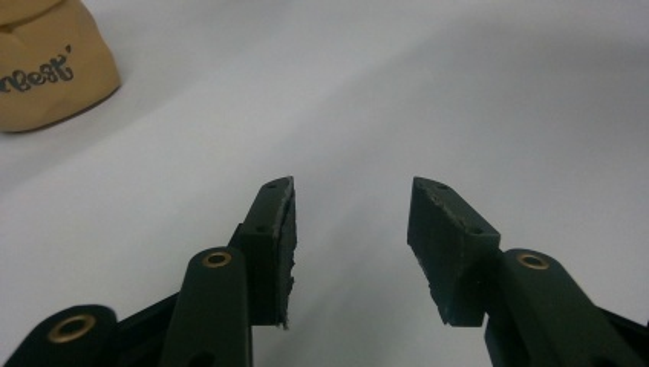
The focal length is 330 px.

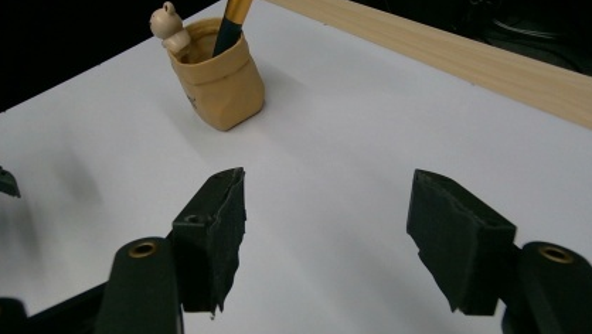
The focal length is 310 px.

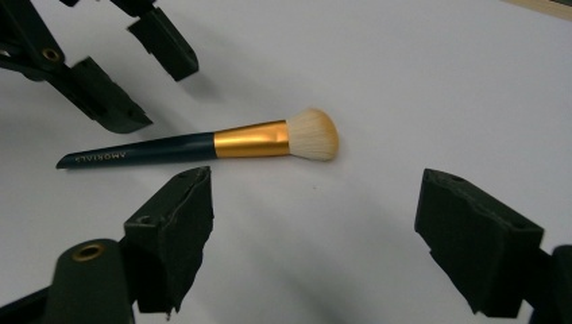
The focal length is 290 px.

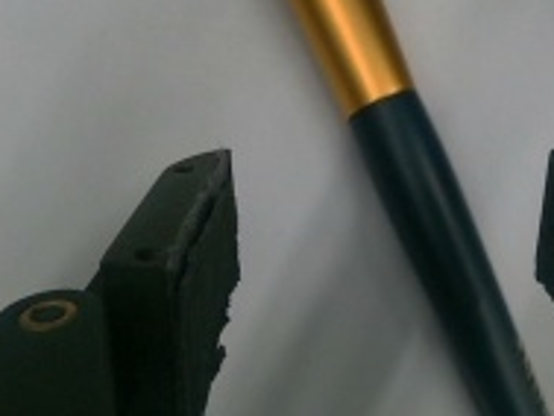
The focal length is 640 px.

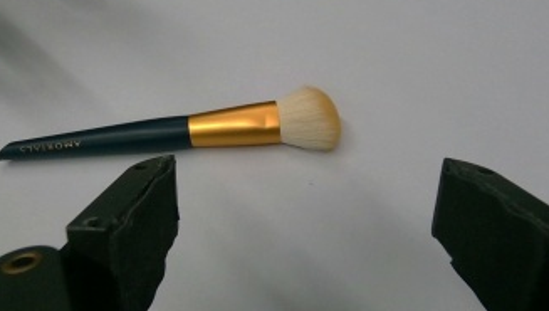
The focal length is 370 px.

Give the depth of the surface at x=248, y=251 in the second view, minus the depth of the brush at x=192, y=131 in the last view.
40 millimeters
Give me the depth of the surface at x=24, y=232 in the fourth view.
147 millimeters
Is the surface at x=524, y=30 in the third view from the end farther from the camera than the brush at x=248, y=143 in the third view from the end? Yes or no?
Yes
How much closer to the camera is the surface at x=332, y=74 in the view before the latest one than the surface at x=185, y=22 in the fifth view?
119 millimeters
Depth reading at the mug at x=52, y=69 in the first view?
180 millimeters
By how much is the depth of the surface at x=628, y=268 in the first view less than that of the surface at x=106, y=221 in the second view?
102 millimeters
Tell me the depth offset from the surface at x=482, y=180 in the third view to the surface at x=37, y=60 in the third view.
-60 millimeters
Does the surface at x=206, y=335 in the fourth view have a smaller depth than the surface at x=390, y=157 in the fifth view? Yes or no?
Yes
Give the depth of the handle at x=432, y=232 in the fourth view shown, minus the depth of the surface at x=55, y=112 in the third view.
-91 millimeters
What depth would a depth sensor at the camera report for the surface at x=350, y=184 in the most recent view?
184 millimeters
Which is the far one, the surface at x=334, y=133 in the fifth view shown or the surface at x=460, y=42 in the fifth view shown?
The surface at x=460, y=42 in the fifth view shown
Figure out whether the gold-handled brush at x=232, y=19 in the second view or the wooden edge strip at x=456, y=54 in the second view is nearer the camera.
The gold-handled brush
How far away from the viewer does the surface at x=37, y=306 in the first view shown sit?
149 millimeters
